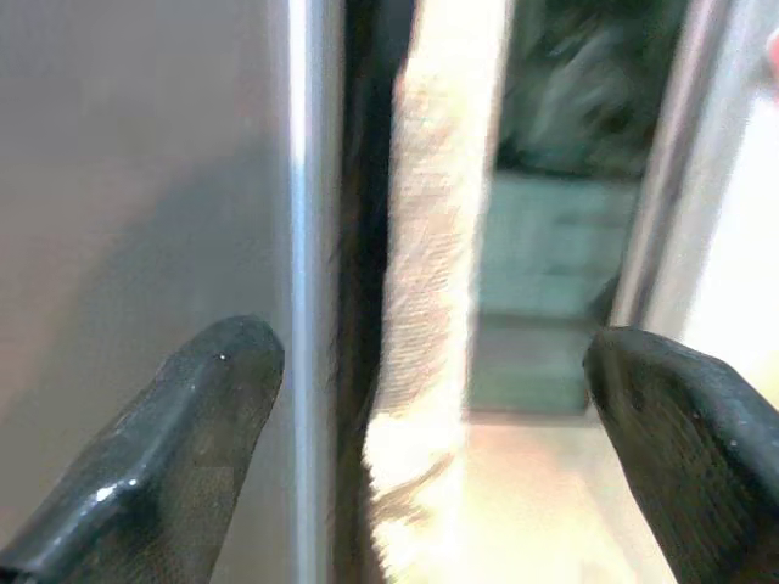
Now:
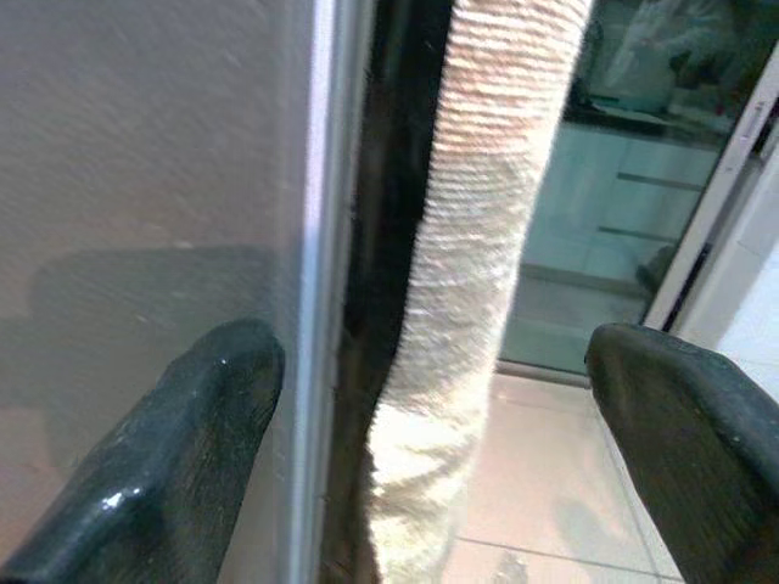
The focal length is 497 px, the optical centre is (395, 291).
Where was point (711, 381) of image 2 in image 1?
on the gripper
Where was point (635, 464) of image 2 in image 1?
on the gripper
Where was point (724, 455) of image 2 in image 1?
on the gripper
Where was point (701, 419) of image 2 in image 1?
on the gripper
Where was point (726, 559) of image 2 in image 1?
on the gripper
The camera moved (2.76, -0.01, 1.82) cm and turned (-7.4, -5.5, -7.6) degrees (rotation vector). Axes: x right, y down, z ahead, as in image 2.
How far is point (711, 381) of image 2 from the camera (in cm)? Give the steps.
Same point in image 1: it moves with the camera, so can't triangulate
Depth: about 7.0 cm
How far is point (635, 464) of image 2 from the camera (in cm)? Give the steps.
Same point in image 1: it moves with the camera, so can't triangulate
Depth: about 8.6 cm
